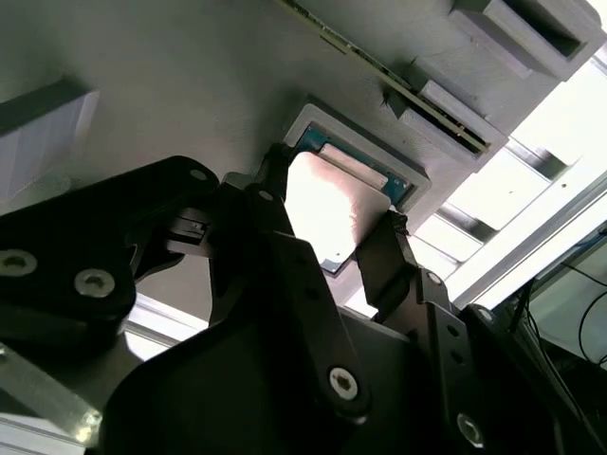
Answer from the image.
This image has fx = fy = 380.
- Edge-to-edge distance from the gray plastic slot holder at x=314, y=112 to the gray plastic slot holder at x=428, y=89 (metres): 0.012 meters
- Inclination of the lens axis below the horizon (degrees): 53 degrees
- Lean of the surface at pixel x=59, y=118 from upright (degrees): 3 degrees
